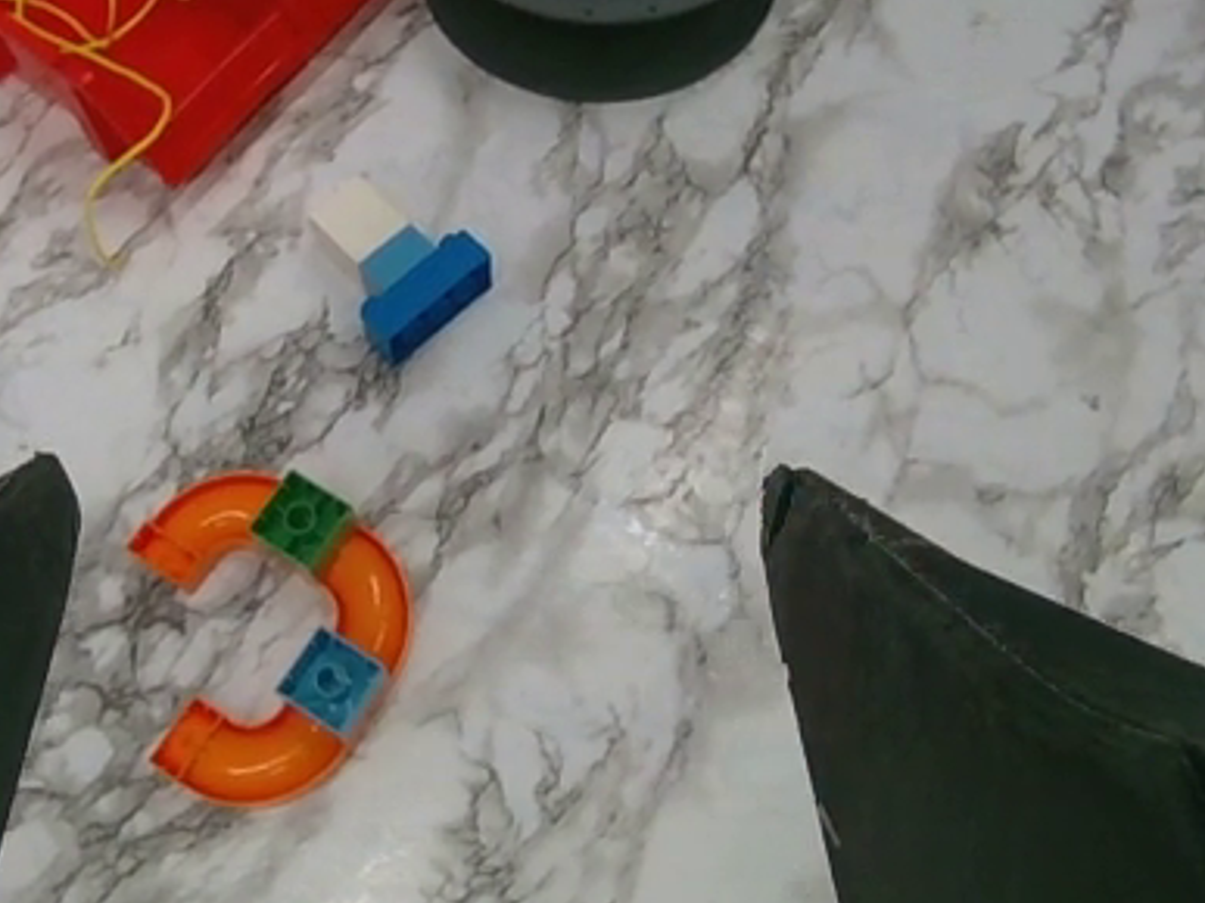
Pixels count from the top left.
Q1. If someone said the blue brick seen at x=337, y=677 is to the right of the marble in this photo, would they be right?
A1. No.

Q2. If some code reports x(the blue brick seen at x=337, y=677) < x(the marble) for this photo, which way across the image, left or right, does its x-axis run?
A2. Right.

